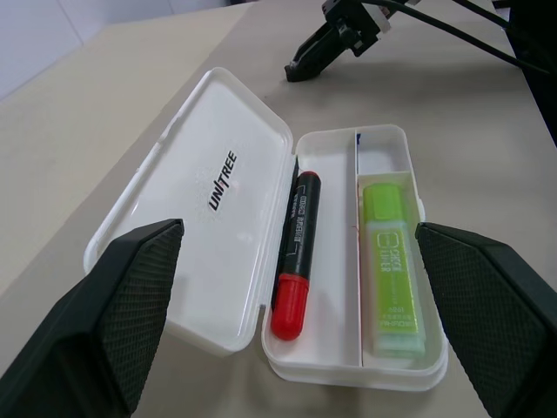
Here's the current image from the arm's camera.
the red marker physical width: 2.1cm
estimated 3D distance, the light-green highlighter to the red marker: 5.5cm
